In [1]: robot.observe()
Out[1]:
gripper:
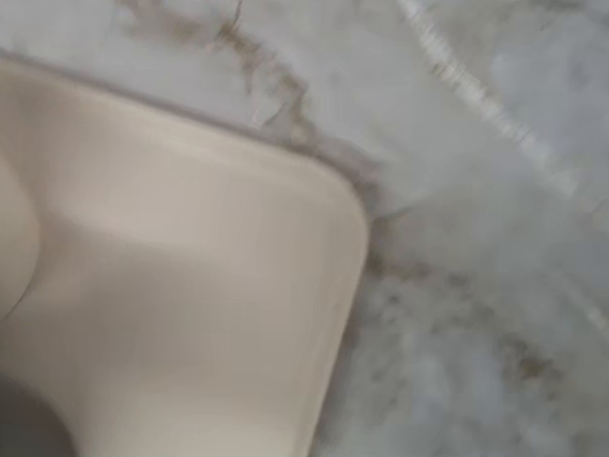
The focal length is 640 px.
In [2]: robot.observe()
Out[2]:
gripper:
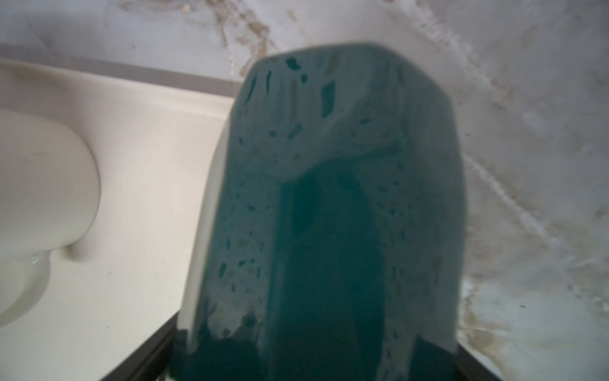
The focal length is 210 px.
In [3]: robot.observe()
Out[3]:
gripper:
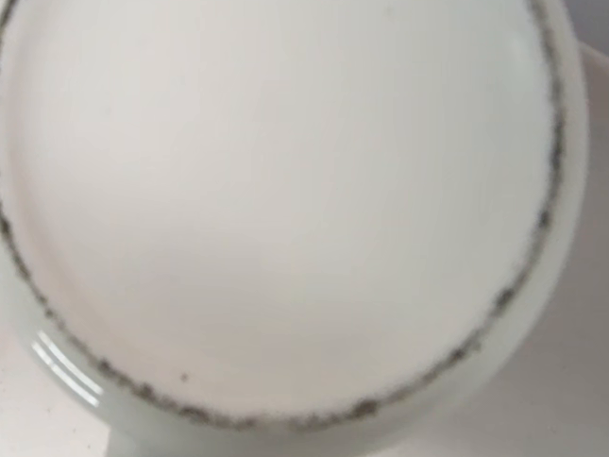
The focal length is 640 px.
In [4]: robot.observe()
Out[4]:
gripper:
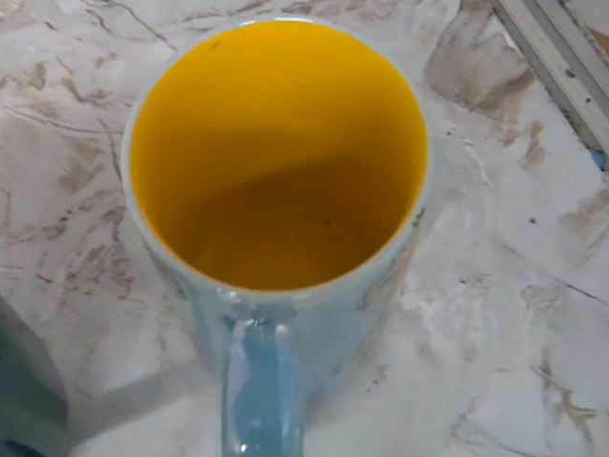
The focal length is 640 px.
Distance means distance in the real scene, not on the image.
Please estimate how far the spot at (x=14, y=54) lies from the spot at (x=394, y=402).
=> I get 0.258 meters.
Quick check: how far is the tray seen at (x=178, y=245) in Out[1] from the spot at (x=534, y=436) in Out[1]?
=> Roughly 0.157 meters in a straight line.
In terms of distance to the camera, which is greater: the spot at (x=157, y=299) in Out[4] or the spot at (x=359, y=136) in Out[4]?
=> The spot at (x=157, y=299) in Out[4] is further.
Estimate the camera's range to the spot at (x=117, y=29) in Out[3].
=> 0.074 meters from the camera.
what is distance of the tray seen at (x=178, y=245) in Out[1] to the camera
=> Around 0.278 meters.
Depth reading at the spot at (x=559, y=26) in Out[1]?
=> The spot at (x=559, y=26) in Out[1] sits about 0.338 meters away.
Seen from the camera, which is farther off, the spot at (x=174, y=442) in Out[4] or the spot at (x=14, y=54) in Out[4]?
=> Farther: the spot at (x=14, y=54) in Out[4]
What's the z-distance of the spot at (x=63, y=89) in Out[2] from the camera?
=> Its depth is about 0.141 meters.
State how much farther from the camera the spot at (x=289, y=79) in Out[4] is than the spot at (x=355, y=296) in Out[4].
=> Just about 0.048 meters.
